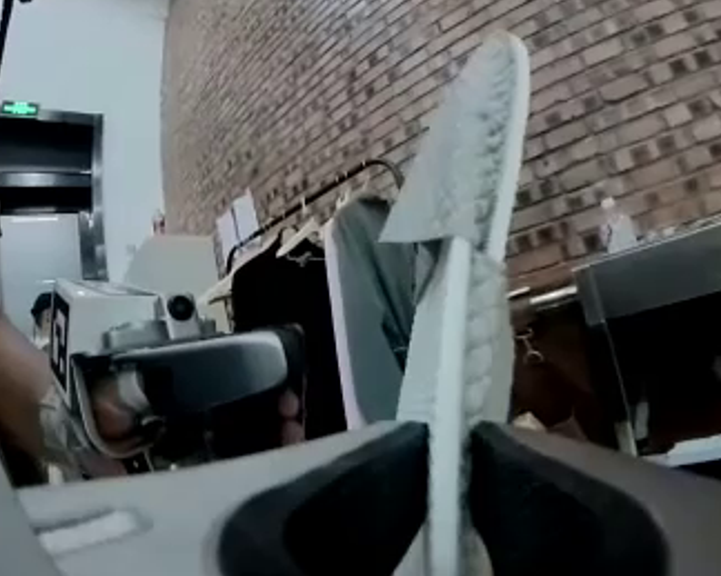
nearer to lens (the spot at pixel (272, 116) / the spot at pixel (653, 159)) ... the spot at pixel (653, 159)
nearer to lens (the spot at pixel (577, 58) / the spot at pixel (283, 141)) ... the spot at pixel (577, 58)
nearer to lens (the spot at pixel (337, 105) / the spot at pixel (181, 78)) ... the spot at pixel (337, 105)
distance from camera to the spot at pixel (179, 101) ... 8.4 ft
